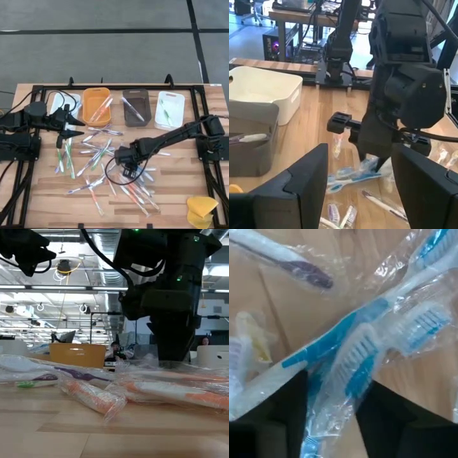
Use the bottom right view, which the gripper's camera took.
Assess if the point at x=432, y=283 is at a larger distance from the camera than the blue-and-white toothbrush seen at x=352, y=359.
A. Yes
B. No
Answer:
A
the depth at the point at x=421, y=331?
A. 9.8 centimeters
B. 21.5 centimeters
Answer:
A
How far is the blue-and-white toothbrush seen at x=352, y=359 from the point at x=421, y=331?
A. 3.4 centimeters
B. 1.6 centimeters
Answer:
A
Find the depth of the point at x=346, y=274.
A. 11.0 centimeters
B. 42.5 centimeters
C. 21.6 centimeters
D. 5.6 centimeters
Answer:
A
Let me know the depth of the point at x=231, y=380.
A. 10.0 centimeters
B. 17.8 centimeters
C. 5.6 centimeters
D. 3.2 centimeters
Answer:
A
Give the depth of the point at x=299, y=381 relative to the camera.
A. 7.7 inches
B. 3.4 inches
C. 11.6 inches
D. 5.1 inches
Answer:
B
